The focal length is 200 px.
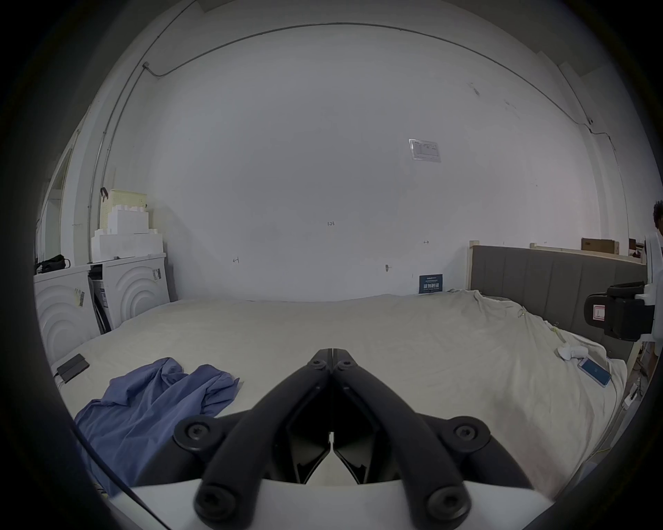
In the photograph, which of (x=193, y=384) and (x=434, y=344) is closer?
(x=193, y=384)

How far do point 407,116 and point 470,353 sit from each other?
1455 mm

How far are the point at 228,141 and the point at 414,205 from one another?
136.5 cm

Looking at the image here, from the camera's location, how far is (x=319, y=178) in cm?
112.9

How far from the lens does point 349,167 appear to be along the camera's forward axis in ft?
3.663

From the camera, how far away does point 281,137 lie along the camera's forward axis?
1.092m

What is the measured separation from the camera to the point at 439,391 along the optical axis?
0.350m

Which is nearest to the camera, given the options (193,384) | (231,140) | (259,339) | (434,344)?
(193,384)

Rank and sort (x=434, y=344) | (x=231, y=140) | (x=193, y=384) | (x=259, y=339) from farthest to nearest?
(x=231, y=140) → (x=259, y=339) → (x=434, y=344) → (x=193, y=384)

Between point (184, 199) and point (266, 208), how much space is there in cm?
71.9

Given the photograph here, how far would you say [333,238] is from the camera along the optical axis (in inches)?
46.17

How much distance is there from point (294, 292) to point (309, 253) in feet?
0.864

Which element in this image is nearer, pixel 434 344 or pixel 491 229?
pixel 434 344

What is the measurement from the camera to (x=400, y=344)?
22.96 inches

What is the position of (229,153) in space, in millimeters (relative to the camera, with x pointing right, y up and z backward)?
(-722, 787, -1108)

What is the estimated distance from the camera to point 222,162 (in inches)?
43.96

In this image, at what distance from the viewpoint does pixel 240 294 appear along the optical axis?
1.225 meters

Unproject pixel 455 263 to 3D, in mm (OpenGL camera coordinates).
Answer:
(843, 17, -1170)

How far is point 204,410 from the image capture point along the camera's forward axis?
10.98 inches

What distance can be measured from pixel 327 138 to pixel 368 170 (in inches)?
13.54

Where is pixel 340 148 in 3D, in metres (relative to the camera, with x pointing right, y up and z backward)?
(0.051, 0.741, -1.100)

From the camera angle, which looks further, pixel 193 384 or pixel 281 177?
pixel 281 177

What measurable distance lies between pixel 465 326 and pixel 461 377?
0.312 metres
